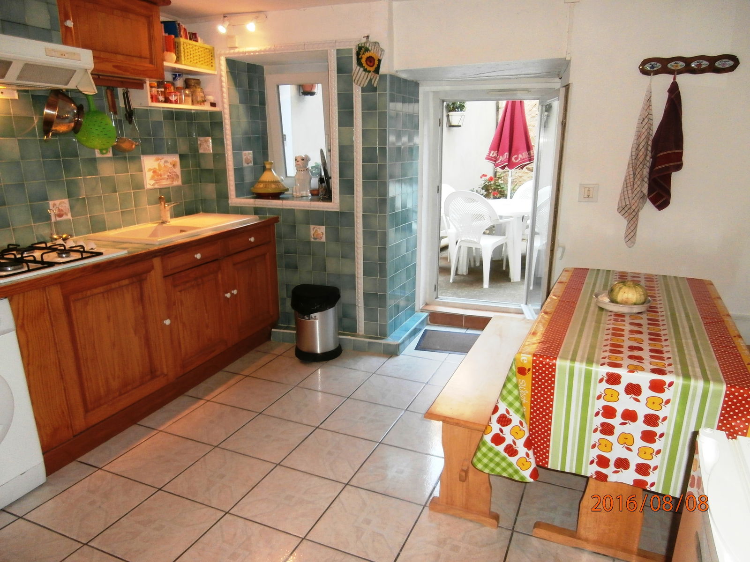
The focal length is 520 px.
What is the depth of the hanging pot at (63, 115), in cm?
247.1
